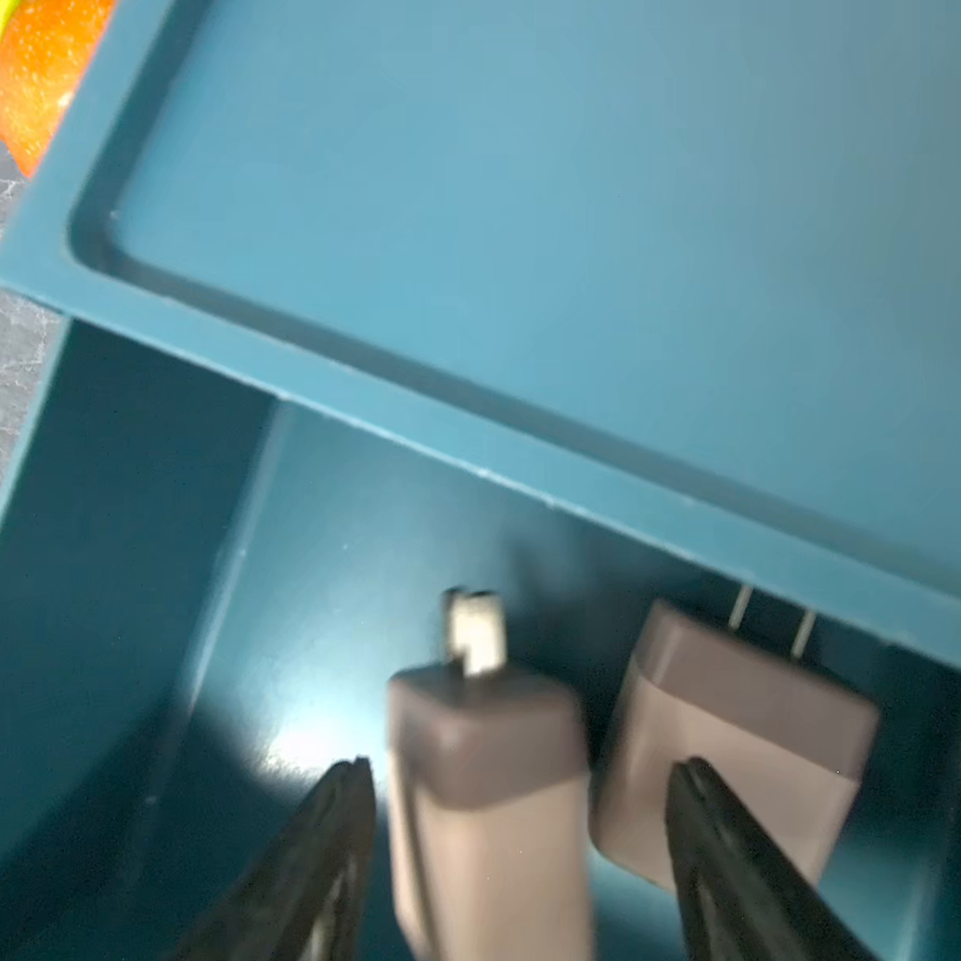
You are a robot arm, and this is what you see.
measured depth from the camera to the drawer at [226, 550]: 0.138 m
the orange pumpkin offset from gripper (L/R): 0.201 m to the left
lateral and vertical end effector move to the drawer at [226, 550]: 0.076 m to the left; 0.011 m up
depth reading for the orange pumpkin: 0.214 m
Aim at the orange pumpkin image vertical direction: up
